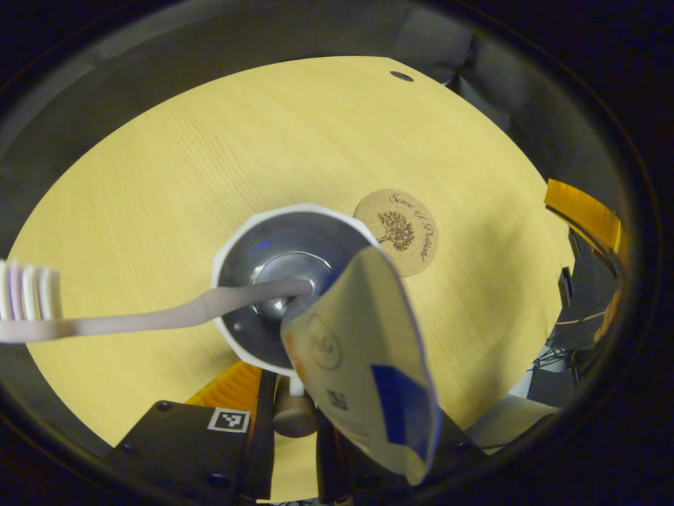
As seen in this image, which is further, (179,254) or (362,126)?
(362,126)

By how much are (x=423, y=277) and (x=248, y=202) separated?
20.1 centimetres

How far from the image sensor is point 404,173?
24.3 cm

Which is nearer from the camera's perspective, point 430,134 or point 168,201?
point 168,201

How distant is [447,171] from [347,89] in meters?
0.20

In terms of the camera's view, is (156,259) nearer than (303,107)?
Yes

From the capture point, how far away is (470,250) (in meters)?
0.25

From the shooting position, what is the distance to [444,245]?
0.788ft

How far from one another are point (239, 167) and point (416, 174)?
0.673 ft

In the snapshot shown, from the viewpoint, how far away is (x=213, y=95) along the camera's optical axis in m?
0.21

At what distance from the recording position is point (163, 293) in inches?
6.57

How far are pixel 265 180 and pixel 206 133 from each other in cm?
11.7

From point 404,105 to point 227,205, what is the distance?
12.93 inches

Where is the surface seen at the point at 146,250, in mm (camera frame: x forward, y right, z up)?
(168, -195, 4)

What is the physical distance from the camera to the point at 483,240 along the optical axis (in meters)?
0.26

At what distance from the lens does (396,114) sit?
0.868 ft

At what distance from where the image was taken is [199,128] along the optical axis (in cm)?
19.9

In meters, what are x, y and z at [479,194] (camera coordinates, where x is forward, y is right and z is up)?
(0.271, 0.216, 0.096)

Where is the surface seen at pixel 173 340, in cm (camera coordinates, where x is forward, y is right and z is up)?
(15.8, -15.6, -10.0)

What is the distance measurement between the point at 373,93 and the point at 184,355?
472 millimetres

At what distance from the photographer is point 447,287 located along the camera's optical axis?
234 mm
